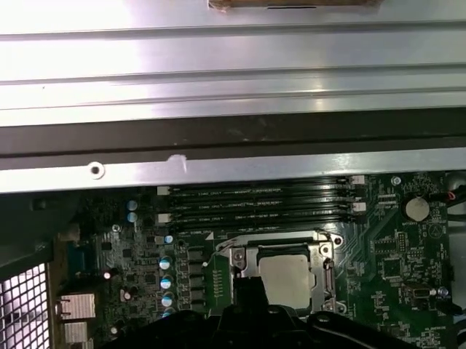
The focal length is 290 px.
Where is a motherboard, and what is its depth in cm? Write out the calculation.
Location: (353, 246)
Edges: (69, 271), (448, 260)
Span in the image = sqrt((448 - 69)^2 + (271 - 260)^2) = 379 px
Physical span: about 30.4 cm
Distance from the camera = focal length * physical span / span in the image = 290 * 30.4 / 379 = 23.3 cm
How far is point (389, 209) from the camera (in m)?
0.237
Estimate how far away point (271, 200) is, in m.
0.230
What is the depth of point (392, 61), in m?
0.262
